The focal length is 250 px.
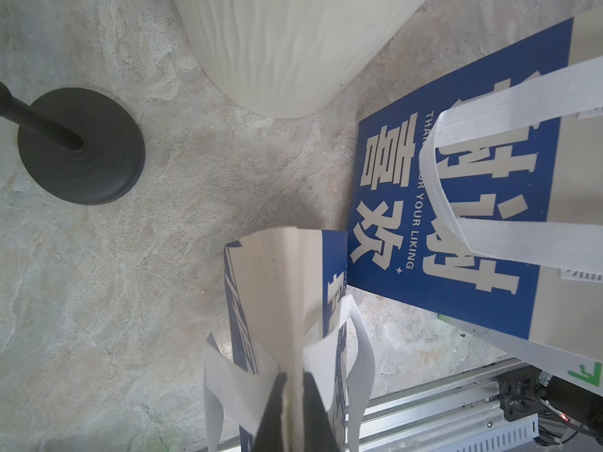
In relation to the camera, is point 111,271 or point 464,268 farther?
point 111,271

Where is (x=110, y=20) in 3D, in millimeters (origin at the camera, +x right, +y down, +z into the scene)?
(-209, -210, 279)

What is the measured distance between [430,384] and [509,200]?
0.314 m

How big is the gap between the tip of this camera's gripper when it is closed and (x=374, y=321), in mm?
292

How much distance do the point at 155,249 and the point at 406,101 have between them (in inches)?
12.51

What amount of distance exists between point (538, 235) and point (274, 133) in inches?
10.57

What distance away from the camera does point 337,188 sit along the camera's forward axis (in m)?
0.341

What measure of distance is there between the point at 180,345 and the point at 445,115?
1.148 feet

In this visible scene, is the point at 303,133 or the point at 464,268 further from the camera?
the point at 303,133

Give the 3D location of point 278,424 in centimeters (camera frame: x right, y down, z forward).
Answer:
(-0.6, 4.9, 6.5)

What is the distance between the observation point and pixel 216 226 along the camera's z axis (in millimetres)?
305

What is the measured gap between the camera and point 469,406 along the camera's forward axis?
0.396 m

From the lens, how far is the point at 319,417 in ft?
0.222

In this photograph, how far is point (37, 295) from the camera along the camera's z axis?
26.1 centimetres

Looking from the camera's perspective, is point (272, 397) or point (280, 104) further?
point (280, 104)

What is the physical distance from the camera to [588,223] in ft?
0.501

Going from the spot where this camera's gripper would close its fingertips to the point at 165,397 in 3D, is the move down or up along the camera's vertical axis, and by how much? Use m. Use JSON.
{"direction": "down", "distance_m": 0.137}

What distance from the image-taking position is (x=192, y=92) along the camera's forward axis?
0.980ft

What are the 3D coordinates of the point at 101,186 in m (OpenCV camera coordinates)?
(-0.213, -0.040, 0.265)

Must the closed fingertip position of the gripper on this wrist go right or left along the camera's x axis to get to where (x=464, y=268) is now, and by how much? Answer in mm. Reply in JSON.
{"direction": "right", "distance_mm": 131}

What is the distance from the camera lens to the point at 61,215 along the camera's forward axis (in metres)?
0.267

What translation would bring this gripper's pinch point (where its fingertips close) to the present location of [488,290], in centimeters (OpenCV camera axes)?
(13.9, -1.0, 9.3)

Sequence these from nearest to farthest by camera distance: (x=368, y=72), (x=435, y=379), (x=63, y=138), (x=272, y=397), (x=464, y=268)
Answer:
(x=272, y=397) → (x=464, y=268) → (x=63, y=138) → (x=368, y=72) → (x=435, y=379)

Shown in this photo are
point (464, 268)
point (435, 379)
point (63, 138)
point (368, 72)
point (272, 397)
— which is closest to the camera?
point (272, 397)

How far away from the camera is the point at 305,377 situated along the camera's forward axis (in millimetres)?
86

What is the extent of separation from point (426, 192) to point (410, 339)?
9.12 inches

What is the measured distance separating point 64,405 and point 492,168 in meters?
0.472
